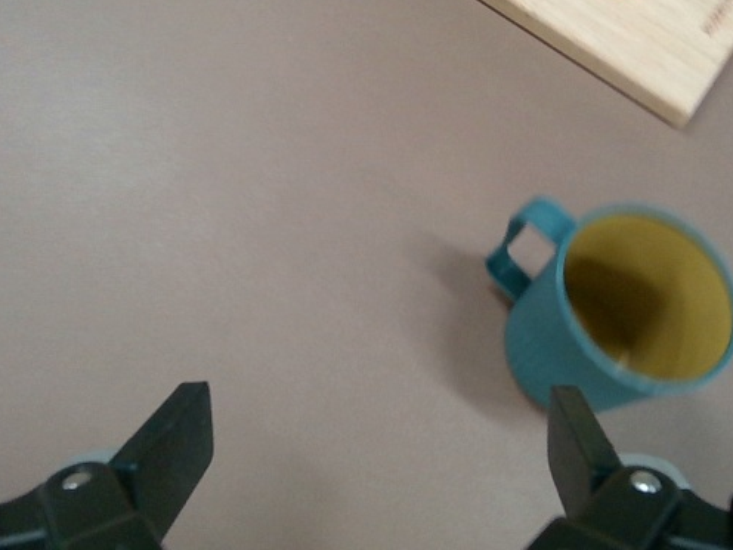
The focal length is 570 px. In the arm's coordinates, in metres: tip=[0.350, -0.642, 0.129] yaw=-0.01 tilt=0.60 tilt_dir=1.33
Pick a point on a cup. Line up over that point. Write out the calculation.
Cup: pixel (628, 317)
Where the gripper would land: (355, 458)
Error right in the image ~ 0.147 m
Error up in the image ~ 0.069 m
Image right, in the arm's axes = (cos(yaw), sin(yaw)) = (cos(-0.01), sin(-0.01)) = (1.000, -0.010)
Image up, in the arm's axes = (-sin(yaw), cos(yaw)) = (0.010, 1.000)
Move = error right * image right + error up * image up = 0.147 * (1.000, -0.010) + 0.069 * (0.010, 1.000) = (0.148, 0.068) m
New position = tip + move = (0.350, -0.642) + (0.148, 0.068) = (0.498, -0.574) m
Length of the move = sqrt(0.148**2 + 0.068**2) = 0.163 m
Lined up before moving (within 0.02 m)? 0.163 >= 0.02, so no
